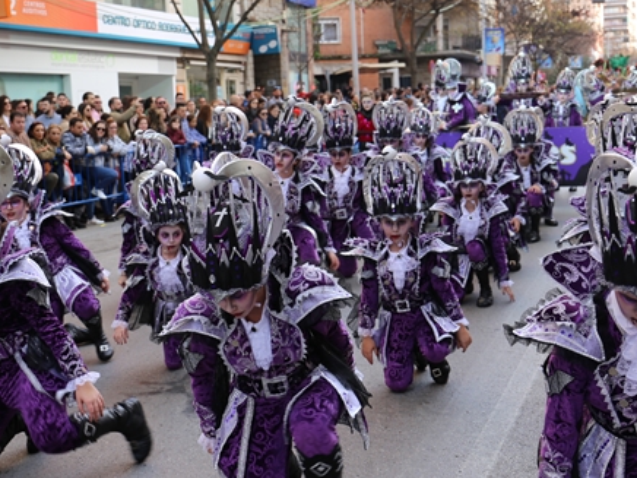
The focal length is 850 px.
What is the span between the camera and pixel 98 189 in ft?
44.7

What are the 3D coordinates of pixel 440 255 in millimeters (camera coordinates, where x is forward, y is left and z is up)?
(5736, -809, -106)

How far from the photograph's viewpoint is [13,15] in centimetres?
1808

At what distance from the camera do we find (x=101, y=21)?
2168 centimetres

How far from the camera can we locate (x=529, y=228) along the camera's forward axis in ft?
36.2

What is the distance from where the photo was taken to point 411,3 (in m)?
33.4

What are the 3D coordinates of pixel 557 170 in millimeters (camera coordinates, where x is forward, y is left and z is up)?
(12007, -3296, 953)

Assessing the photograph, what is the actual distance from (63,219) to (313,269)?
3.32 m

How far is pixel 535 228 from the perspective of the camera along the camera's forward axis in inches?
446

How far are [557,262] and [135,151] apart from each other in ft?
15.5

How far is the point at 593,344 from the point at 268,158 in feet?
17.9

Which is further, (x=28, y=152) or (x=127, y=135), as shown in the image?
(x=127, y=135)

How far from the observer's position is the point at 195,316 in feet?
12.1

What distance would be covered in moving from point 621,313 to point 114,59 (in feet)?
69.5

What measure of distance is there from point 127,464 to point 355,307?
199 cm

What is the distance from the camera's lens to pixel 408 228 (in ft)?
18.5

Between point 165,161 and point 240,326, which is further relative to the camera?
point 165,161

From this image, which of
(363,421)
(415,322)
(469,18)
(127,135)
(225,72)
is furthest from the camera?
(469,18)

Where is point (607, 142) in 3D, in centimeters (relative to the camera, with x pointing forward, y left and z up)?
(695, -230, 77)

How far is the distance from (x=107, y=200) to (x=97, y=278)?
801 centimetres

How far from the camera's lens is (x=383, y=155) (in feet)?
18.7

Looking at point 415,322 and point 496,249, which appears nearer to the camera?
point 415,322

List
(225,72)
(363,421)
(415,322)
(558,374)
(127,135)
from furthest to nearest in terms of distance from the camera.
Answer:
(225,72) → (127,135) → (415,322) → (363,421) → (558,374)
